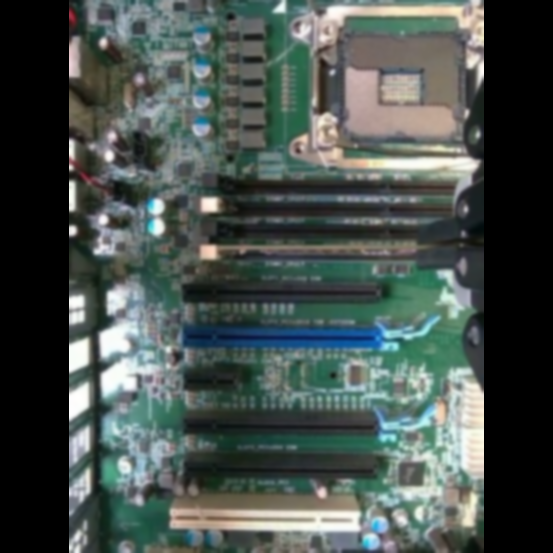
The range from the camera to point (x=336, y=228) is 197 millimetres.
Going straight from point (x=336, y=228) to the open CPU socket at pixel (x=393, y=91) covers 69 millimetres.
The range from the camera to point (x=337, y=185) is 197 millimetres.
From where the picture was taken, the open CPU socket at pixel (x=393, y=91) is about 196 millimetres away.
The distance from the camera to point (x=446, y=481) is 199 millimetres.
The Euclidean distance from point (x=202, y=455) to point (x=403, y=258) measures 133 millimetres.
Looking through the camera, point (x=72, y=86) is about 174 millimetres away.
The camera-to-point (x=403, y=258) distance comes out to 198 millimetres.
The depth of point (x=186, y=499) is 190 millimetres.
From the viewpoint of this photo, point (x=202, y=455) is 197 millimetres away.
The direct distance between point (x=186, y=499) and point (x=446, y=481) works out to 123 millimetres.
